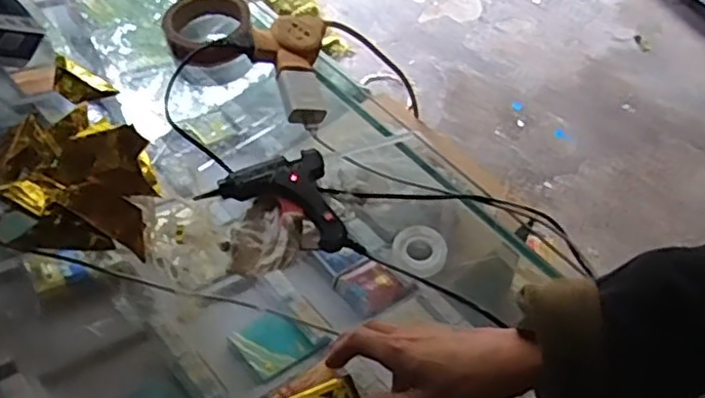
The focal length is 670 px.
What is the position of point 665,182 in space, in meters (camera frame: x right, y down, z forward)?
(0.752, -0.041, 1.607)

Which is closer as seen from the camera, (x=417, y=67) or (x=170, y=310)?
(x=170, y=310)

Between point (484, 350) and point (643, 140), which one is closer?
point (484, 350)

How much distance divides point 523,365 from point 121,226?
0.368 meters

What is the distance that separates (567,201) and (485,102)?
345 millimetres

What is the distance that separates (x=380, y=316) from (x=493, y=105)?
1.111 meters

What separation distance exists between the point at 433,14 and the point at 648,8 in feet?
2.034

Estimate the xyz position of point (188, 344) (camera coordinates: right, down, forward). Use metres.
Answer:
(-0.161, 0.142, 0.655)

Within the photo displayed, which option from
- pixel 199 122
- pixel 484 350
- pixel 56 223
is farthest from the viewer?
pixel 199 122

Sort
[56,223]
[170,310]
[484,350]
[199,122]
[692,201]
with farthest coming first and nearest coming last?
[692,201]
[199,122]
[170,310]
[56,223]
[484,350]

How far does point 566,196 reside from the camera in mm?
1611

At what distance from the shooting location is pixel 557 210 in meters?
1.581

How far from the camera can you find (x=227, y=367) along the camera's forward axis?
2.177ft

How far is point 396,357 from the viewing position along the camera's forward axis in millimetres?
453

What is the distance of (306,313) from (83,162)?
0.271m

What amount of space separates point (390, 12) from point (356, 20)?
10.4 cm

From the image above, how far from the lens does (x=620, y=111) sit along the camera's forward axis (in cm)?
175.1

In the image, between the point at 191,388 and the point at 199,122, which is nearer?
the point at 191,388

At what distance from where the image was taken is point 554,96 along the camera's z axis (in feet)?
5.796

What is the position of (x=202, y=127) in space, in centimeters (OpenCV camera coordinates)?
(-20.5, -9.7, 91.4)

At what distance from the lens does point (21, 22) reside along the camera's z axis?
76.4 centimetres

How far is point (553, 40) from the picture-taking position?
187.8 cm

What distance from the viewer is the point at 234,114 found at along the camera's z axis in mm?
915
